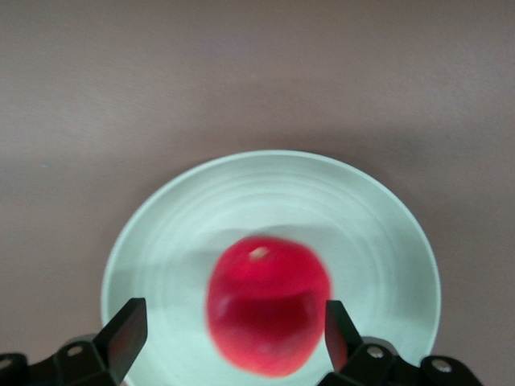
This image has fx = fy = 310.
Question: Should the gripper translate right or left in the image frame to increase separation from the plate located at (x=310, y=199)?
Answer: Left

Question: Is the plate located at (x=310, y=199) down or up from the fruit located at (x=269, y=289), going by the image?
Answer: Up

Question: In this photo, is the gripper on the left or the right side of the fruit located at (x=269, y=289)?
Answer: Left

